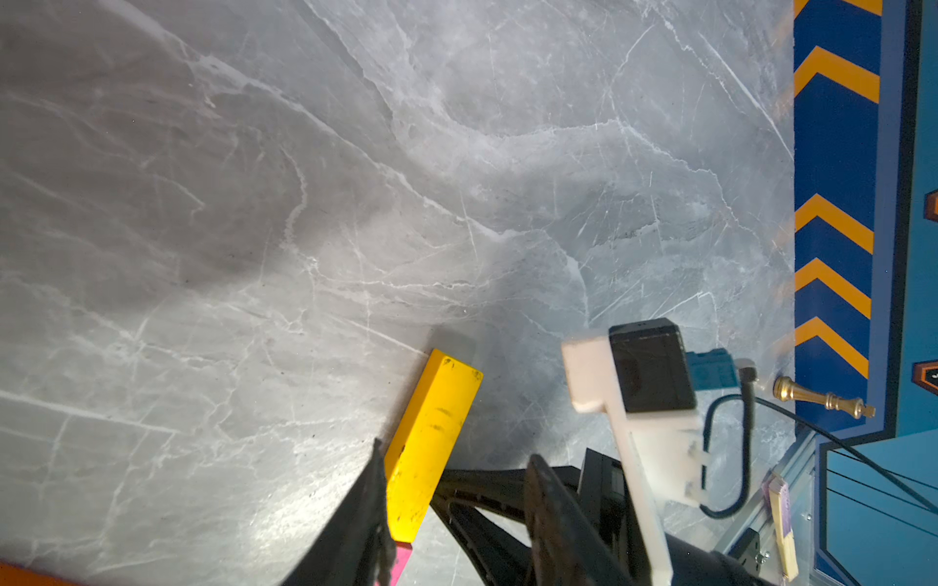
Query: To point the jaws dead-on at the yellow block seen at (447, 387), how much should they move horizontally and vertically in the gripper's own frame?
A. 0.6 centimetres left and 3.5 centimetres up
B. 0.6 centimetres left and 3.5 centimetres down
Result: B. 0.6 centimetres left and 3.5 centimetres down
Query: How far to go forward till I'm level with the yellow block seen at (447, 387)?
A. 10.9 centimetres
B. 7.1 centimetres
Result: B. 7.1 centimetres
